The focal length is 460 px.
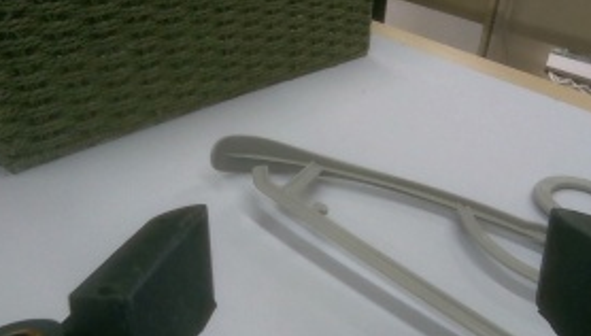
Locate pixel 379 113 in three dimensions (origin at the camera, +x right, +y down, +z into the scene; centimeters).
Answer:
(7.6, -4.8, 41.5)

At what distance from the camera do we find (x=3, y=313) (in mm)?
238

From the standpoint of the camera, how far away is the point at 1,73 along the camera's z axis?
1.022 ft

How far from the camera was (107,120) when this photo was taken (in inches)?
14.44

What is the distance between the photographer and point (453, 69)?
501 millimetres

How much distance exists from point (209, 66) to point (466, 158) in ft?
0.745

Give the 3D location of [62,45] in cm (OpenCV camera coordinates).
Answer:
(-15.5, -8.1, 32.7)

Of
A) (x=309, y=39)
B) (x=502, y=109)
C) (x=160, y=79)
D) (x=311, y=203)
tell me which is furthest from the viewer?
(x=309, y=39)

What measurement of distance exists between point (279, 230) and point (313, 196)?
4.0 centimetres

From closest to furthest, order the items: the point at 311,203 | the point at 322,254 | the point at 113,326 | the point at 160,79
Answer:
the point at 113,326 → the point at 322,254 → the point at 311,203 → the point at 160,79

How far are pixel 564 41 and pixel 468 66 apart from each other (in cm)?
127.4

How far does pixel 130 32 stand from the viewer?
353 millimetres

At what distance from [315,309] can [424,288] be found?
0.194 feet

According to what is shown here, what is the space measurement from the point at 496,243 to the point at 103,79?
297 mm

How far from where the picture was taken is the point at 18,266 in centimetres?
26.5

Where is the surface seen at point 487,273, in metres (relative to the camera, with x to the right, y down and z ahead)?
(0.110, 0.060, 0.252)

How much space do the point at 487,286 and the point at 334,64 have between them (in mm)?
320

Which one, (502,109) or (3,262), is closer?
(3,262)

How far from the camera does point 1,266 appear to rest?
0.265m

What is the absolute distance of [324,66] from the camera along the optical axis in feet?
1.628

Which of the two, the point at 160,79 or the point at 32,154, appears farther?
the point at 160,79

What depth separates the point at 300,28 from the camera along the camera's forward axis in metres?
0.454
